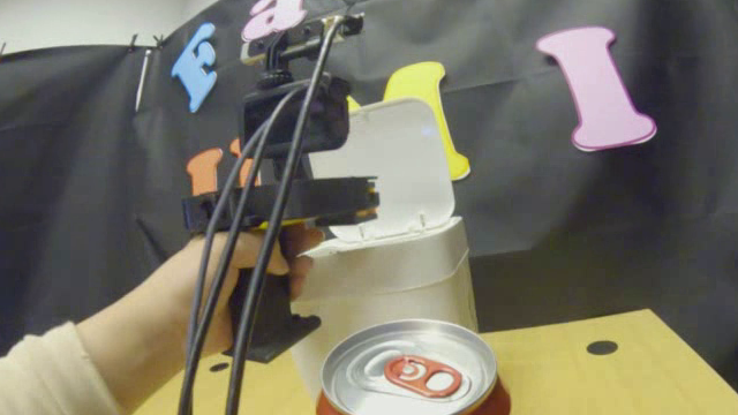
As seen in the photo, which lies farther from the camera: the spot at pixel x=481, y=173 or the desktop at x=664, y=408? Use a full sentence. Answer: For the spot at pixel x=481, y=173 versus the desktop at x=664, y=408, the deeper object is the spot at pixel x=481, y=173.
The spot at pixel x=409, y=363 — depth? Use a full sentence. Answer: The range from the camera to the spot at pixel x=409, y=363 is 4.3 in.
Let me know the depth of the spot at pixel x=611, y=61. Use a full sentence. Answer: From where the picture was taken, the spot at pixel x=611, y=61 is about 21.3 in away.
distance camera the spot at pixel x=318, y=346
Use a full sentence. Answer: In camera coordinates, the spot at pixel x=318, y=346 has a depth of 13.5 in.
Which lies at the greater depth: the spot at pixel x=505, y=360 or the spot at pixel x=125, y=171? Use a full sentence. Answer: Given the spot at pixel x=505, y=360 and the spot at pixel x=125, y=171, the farther one from the lens is the spot at pixel x=125, y=171.
